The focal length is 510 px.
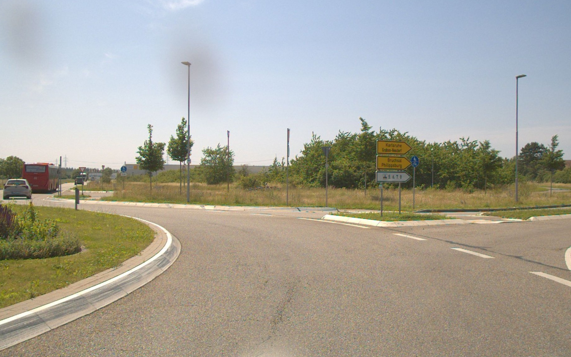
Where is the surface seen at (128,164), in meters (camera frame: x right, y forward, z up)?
(-15.55, 50.03, 1.29)

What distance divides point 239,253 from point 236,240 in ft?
6.25

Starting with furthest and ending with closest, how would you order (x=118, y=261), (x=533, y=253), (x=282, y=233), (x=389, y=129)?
1. (x=389, y=129)
2. (x=282, y=233)
3. (x=533, y=253)
4. (x=118, y=261)

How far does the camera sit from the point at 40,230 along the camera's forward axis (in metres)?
8.55

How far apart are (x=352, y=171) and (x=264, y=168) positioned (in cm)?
1657

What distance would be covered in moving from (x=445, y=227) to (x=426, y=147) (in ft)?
173

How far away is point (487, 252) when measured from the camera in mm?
10982

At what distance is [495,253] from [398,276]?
13.2ft

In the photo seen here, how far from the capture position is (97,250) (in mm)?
8679

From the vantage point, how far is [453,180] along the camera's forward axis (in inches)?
2206

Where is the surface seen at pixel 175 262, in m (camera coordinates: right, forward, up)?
(-1.96, 8.97, -1.42)

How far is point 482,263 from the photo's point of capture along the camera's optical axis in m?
9.64

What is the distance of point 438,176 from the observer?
6549cm

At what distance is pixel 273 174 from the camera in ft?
250

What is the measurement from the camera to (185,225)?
15790 millimetres

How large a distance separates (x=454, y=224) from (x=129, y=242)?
11956 millimetres

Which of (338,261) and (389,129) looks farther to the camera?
(389,129)

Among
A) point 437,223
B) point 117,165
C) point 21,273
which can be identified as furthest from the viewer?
point 117,165

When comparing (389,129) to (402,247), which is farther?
(389,129)

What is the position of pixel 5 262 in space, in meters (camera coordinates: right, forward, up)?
(-3.94, 7.15, -1.12)

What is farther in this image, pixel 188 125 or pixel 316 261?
pixel 188 125

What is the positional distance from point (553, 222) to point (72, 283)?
19.2m

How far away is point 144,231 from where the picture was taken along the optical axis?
1138 centimetres
